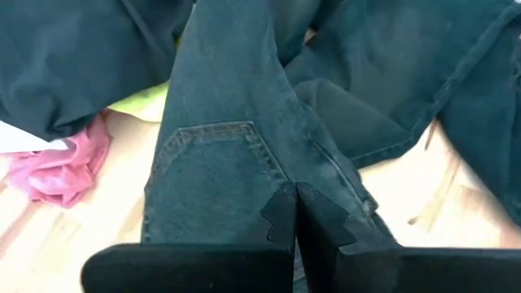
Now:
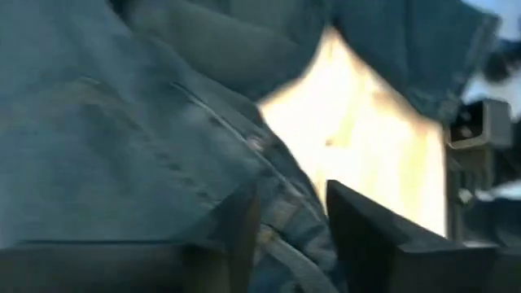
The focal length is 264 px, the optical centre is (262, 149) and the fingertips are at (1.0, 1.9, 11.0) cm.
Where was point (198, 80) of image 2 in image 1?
[335, 147]
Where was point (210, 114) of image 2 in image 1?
[338, 173]
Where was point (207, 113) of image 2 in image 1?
[337, 172]
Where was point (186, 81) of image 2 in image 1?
[328, 145]
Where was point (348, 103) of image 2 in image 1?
[436, 191]
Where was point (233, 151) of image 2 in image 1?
[351, 208]
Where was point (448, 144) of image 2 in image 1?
out of view
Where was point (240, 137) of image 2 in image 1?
[358, 200]
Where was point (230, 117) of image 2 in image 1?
[353, 180]
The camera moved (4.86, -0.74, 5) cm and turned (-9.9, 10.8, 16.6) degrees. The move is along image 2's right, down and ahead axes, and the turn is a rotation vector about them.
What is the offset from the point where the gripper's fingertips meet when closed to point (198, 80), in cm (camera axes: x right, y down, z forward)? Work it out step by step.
Match in image 1: (335, 147)
Lens distortion: small
Without the rotation = (335, 147) rotated by (9.9, -10.8, -16.6) degrees = (275, 89)
Parallax in x = 275 - 198 = 77 px
Pixels from centre = 275 - 262 = 13 px
Depth = (focal length * move right - pixels from centre * move ahead) / parallax = (264 * 4.86 - 13 * 5) / 77 = (1283.04 - 65) / 77 = 1218.04 / 77 = 15.8 cm
Right of the camera = (x - centre x) * depth / focal length = (198 - 262) * 15.8 / 264 = -3.8 cm
Down from the camera = (y - centre y) * depth / focal length = (80 - 149) * 15.8 / 264 = -4.1 cm
Offset = (right, down, depth) - fingertips = (-3.8, -4.1, 15.8) - (1.0, 1.9, 11.0) = (-4.8, -6.0, 4.8) cm
Between the fingers? no
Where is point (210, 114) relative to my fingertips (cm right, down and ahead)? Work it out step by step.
Match in image 1: (338, 173)
Lens distortion: small
Without the rotation = (338, 173) rotated by (9.9, -10.8, -16.6) degrees = (284, 113)
Parallax in x = 284 - 210 = 74 px
Pixels from centre = 284 - 262 = 22 px
Depth = (focal length * move right - pixels from centre * move ahead) / parallax = (264 * 4.86 - 22 * 5) / 74 = (1283.04 - 110) / 74 = 1173.04 / 74 = 15.9 cm
Right of the camera = (x - centre x) * depth / focal length = (210 - 262) * 15.9 / 264 = -3.1 cm
Down from the camera = (y - centre y) * depth / focal length = (114 - 149) * 15.9 / 264 = -2.1 cm
Offset = (right, down, depth) - fingertips = (-3.1, -2.1, 15.9) - (1.0, 1.9, 11.0) = (-4.1, -4.0, 4.9) cm
Between the fingers? no
